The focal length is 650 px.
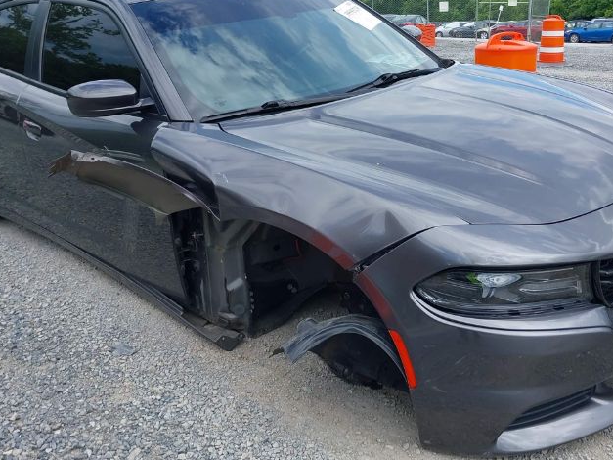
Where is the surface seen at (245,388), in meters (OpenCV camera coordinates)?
(-0.24, 0.63, 2.63)

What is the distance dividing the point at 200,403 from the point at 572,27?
112 ft

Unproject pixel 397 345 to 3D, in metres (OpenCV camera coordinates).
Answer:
(0.27, 0.35, 1.95)

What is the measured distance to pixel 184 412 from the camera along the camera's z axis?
2.53m

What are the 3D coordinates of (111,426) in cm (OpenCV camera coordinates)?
(-71, 72, 248)

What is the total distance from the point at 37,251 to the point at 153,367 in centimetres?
173

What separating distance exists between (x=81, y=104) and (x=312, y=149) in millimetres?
975

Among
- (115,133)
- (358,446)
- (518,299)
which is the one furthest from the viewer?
(115,133)

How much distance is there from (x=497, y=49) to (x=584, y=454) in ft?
22.2

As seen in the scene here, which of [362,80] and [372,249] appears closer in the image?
[372,249]

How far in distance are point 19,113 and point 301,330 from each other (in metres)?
2.09

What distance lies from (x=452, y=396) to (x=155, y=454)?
106cm

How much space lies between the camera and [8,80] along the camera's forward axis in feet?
12.0

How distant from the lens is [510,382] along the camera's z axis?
72.2 inches

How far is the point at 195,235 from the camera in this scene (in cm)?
265

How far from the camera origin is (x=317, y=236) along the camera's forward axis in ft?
6.71

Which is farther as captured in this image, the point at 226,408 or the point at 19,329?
the point at 19,329

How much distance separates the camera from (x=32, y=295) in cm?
359

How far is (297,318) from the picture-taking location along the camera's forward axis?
9.87 feet

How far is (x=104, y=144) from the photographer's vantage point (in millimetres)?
2879

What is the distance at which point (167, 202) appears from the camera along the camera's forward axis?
8.46ft

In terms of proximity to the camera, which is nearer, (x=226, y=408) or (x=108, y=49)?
(x=226, y=408)

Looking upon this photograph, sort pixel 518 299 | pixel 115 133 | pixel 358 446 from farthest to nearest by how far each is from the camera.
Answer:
pixel 115 133
pixel 358 446
pixel 518 299
